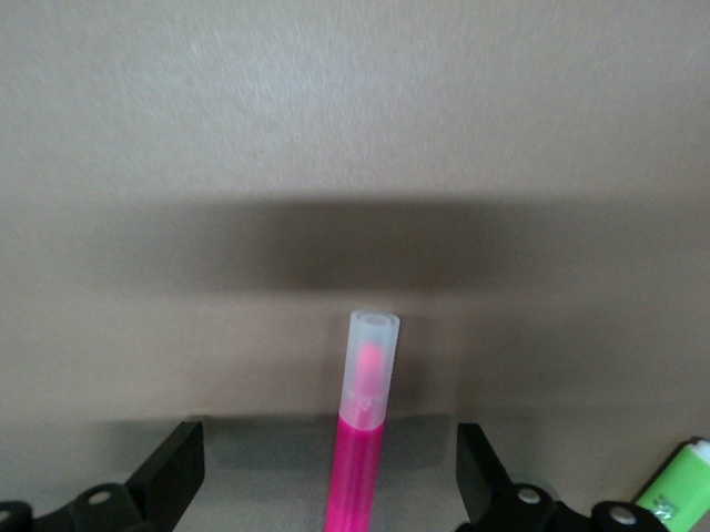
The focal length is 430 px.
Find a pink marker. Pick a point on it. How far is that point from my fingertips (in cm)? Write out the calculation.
Where the fingertips would meet: pixel (331, 433), depth: about 16.4 cm
Pink marker: pixel (373, 329), depth: about 13.6 cm
Forward = object depth - fingertip depth = 13.6 - 16.4 = -2.8 cm
Right of the fingertips: about 1.5 cm
Down from the fingertips: about -4.4 cm
Distance = sqrt(forward^2 + right^2 + down^2) = sqrt((-2.8)^2 + 1.5^2 + (-4.4)^2) = 5.4 cm
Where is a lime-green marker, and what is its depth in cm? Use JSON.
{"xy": [677, 498], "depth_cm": 15.1}
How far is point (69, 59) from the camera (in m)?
0.118
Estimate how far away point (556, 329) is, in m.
0.144
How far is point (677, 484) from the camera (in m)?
0.151
